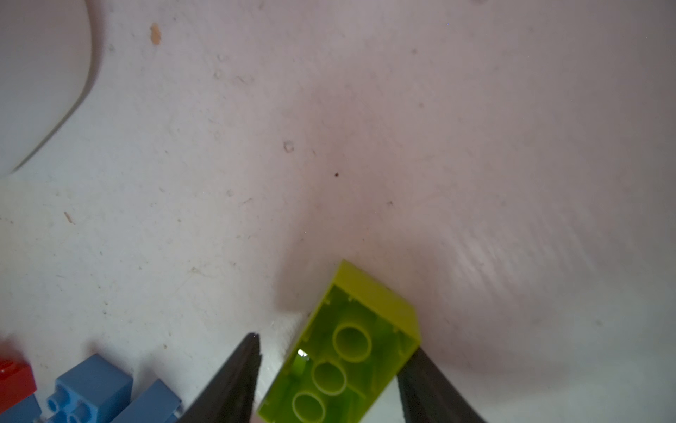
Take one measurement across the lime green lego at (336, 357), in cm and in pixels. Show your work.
Actual size ≈ 3.2 cm
Edges: (300, 337), (385, 386)
Size in pixels = √((385 - 300)² + (386 - 337)²) = 98 px
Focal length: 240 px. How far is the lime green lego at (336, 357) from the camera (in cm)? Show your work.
Distance = focal length · actual size / size in pixels = 240 · 3.2 / 98 = 7.8 cm
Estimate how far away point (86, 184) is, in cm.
12.6
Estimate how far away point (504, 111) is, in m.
0.076
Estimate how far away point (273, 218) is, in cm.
10.2
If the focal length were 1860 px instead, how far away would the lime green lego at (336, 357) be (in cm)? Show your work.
Distance = focal length · actual size / size in pixels = 1860 · 3.2 / 98 = 60.7 cm
